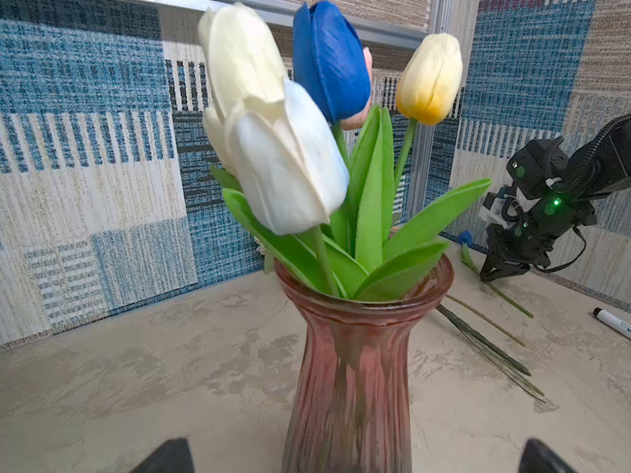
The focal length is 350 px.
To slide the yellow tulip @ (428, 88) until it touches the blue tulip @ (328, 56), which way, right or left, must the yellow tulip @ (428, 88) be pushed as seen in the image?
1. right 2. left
2
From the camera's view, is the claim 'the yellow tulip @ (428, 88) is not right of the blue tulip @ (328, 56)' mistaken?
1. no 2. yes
2
